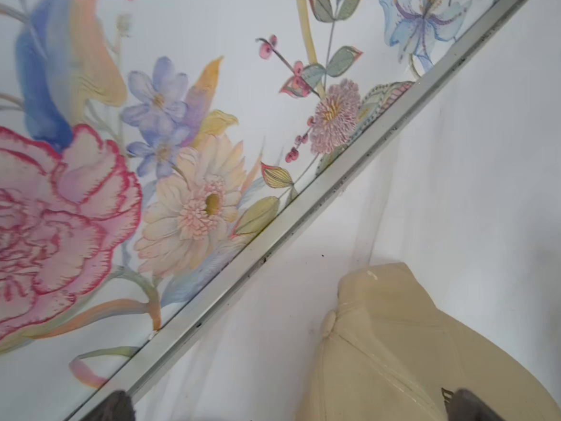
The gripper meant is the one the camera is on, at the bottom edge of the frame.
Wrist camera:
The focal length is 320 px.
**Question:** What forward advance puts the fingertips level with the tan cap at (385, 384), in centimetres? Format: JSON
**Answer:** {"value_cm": 6.0}

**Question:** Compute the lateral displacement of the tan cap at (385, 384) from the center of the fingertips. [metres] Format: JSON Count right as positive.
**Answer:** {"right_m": 0.051}

